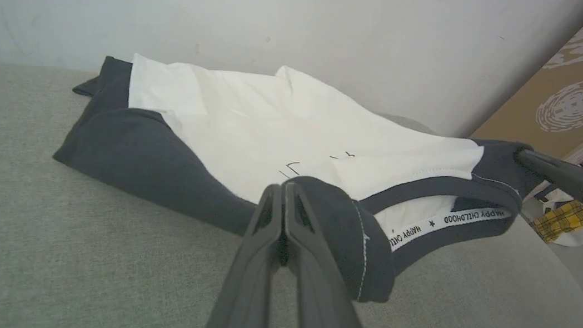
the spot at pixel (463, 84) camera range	82 centimeters.
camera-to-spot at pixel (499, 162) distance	21 centimeters.
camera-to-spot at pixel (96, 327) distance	16 centimeters.
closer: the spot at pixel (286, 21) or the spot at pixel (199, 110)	The spot at pixel (199, 110).
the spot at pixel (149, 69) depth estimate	32 centimeters.
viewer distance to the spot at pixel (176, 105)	30 centimeters.
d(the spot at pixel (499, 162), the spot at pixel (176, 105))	31 centimeters.
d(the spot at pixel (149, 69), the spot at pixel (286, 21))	28 centimeters.
